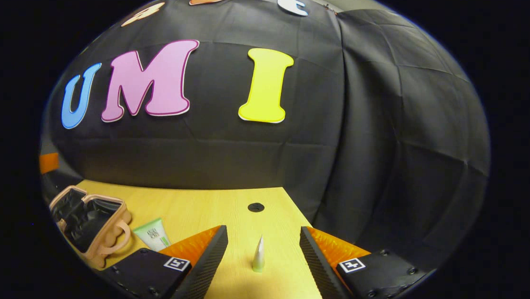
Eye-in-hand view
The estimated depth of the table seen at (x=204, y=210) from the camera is 428 mm.
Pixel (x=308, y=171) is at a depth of 633 mm.
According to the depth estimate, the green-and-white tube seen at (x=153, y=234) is 156 mm from the camera.
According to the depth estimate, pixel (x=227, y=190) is 572 mm from the camera.
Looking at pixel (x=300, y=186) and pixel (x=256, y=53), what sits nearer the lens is pixel (x=256, y=53).
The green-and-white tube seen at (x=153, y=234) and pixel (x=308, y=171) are 605 mm apart.
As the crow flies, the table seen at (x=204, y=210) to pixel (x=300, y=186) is 418 mm.
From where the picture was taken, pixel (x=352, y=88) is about 556 mm away.
